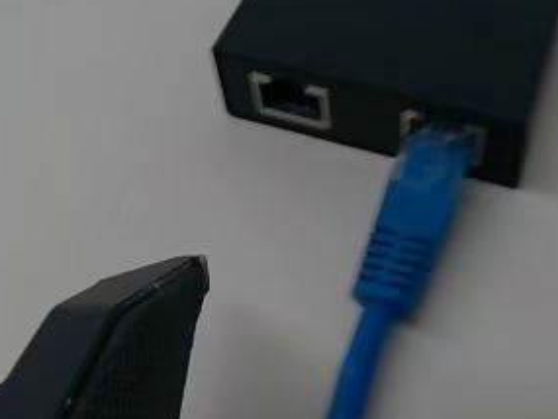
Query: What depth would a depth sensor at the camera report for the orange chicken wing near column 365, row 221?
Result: No orange chicken wing in view, so I can't say.
Query: Measure the straight-line distance from the small black box near column 404, row 36 to the spot at column 498, row 331.
Result: About 5.0 centimeters.
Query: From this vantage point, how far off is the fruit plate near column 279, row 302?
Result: I can't tell, because I don't see any fruit plate.
Query: How far does the spot at column 247, row 120 lie from the point of view of this shot?
Result: About 14.5 centimeters.
